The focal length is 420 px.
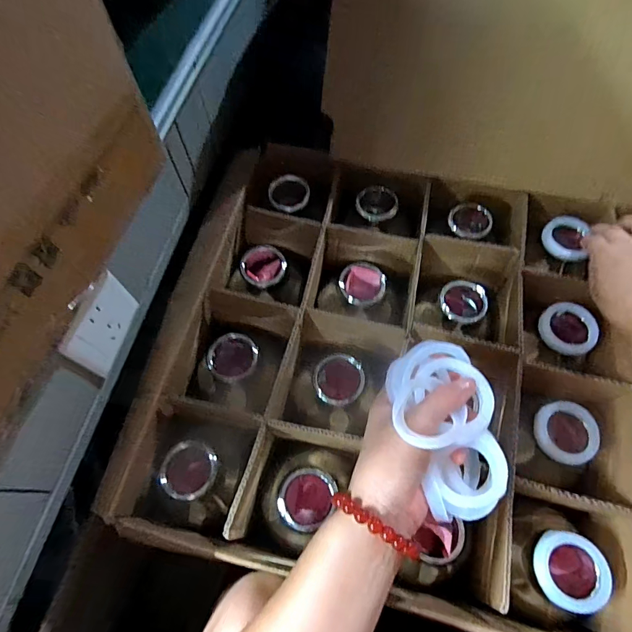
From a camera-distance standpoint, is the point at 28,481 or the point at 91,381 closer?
the point at 28,481

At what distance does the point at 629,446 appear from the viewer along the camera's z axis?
0.394m

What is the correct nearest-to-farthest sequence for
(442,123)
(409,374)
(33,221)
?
(33,221) < (409,374) < (442,123)

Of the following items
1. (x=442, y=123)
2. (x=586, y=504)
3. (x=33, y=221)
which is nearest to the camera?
(x=33, y=221)

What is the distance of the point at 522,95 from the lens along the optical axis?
0.474m

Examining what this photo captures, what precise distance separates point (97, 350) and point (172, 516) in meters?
0.178

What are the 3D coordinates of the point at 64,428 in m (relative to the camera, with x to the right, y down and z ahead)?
(-0.223, 0.100, 0.369)

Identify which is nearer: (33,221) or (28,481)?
(33,221)

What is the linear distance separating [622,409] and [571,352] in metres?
0.070

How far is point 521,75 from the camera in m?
0.465

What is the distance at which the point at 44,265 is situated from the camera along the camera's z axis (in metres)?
0.247

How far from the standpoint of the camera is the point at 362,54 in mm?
465

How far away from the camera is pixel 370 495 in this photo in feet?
0.904

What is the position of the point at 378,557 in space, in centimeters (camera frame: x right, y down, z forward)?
(4.0, 15.2, 26.3)

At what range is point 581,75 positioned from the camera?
1.468 ft

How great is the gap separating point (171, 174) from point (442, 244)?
0.323m

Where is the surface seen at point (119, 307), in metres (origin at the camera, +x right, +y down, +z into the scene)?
(-0.191, -0.008, 0.405)

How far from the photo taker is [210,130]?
53.9 centimetres

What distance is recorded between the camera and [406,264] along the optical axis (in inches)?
19.93

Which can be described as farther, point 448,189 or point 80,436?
point 448,189

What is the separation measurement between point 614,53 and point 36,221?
0.549 meters

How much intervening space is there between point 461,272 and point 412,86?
0.735ft

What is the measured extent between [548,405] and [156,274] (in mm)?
439
